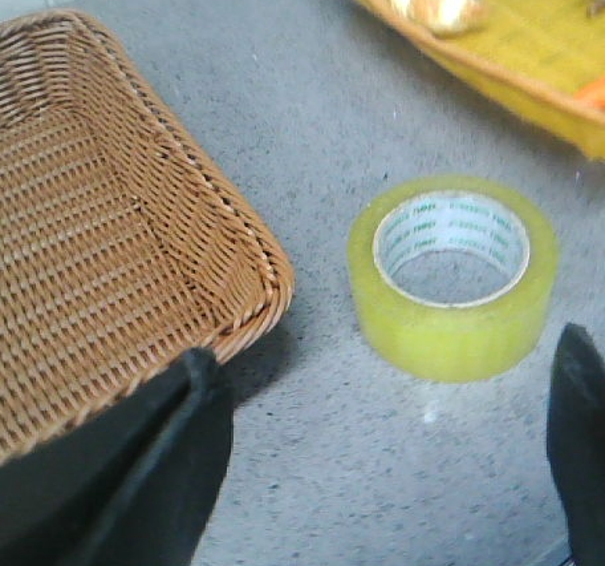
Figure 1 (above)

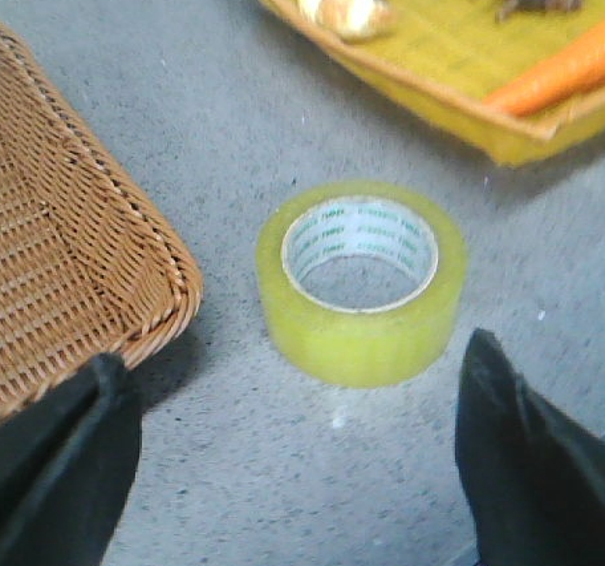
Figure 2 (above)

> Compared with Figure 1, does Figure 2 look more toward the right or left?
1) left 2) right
2
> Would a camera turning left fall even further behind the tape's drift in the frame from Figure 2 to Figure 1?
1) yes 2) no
1
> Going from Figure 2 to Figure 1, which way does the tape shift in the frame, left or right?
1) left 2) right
2
